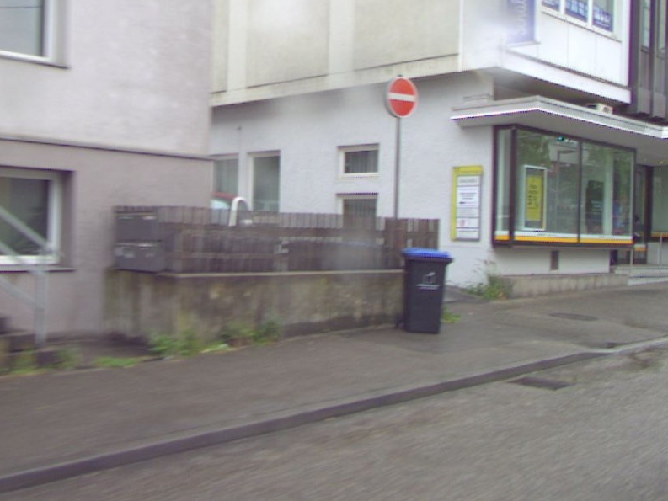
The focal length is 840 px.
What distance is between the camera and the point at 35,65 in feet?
28.9

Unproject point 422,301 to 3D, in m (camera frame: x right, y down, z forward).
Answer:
(1.08, 0.62, 11.27)

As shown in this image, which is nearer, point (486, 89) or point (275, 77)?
point (486, 89)

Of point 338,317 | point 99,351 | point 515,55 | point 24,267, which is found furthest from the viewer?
point 515,55

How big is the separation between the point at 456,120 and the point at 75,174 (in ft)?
32.2

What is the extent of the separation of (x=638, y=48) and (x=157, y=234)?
50.0ft

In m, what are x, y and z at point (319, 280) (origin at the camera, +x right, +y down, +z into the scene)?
(-0.21, 0.37, 10.64)

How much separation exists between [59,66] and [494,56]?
31.3 feet

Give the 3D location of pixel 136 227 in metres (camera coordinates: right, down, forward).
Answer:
(-2.23, -0.24, 9.22)

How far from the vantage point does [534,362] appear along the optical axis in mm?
9566

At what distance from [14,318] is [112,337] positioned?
4.10 ft

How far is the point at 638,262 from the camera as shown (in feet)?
75.0

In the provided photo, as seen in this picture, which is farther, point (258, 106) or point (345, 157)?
point (345, 157)

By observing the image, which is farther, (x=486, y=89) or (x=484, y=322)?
(x=486, y=89)

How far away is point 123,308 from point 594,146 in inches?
563

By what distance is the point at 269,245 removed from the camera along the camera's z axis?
1005cm

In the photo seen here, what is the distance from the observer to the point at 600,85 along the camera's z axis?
765 inches

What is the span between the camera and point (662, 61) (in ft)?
71.8

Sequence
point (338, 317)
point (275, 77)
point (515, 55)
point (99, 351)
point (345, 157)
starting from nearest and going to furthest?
point (99, 351)
point (338, 317)
point (515, 55)
point (275, 77)
point (345, 157)

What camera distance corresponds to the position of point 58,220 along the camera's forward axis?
9466 millimetres

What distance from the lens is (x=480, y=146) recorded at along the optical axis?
56.0ft

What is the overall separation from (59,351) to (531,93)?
14.0 metres

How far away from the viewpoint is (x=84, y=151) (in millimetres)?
9354
